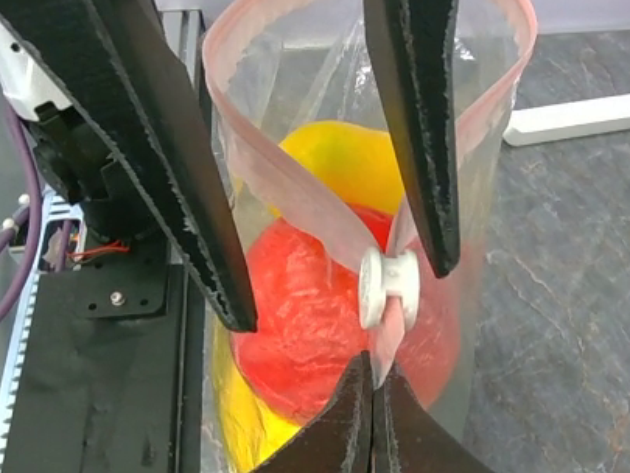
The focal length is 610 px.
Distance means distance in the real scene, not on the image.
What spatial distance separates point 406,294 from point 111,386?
1.322 ft

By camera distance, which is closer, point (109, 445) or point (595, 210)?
point (109, 445)

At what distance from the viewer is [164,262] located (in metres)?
0.518

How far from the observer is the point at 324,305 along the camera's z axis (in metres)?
0.179

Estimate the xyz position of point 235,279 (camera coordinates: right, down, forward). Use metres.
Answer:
(-0.014, 0.008, 0.115)

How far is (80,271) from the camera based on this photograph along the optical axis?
1.704ft

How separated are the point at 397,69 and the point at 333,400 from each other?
61 millimetres

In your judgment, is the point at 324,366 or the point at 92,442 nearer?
the point at 324,366

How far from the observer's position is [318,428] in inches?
3.87

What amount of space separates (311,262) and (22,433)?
35.5 cm

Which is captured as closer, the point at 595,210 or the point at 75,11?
the point at 75,11

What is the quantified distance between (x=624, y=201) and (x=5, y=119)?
609 millimetres

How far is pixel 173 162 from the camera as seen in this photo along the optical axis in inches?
4.02

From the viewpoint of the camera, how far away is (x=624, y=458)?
1.310 ft

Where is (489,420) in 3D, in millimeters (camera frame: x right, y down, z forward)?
(127, 134, 424)

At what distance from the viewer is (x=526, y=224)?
53.2 centimetres

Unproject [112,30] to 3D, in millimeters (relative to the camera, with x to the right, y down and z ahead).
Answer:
(-28, -29, 92)

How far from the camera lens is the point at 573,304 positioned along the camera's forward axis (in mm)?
479

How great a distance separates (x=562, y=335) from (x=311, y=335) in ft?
1.148

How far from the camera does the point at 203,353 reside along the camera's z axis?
478 mm

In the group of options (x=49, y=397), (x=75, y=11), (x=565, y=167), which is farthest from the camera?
(x=565, y=167)

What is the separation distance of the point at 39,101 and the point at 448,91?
0.374 meters

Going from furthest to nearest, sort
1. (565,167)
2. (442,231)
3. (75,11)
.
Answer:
(565,167) → (442,231) → (75,11)
